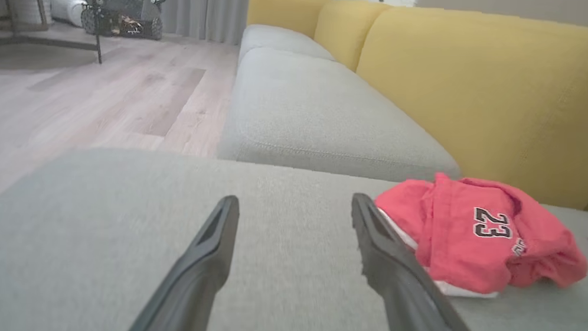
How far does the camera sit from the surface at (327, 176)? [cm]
approx. 42.9 centimeters
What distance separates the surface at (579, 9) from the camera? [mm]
approx. 804 millimeters
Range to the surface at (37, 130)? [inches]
approx. 41.1 inches
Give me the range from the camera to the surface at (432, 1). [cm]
approx. 152.9 centimeters
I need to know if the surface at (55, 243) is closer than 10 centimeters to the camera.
no
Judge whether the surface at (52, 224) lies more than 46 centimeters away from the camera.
no
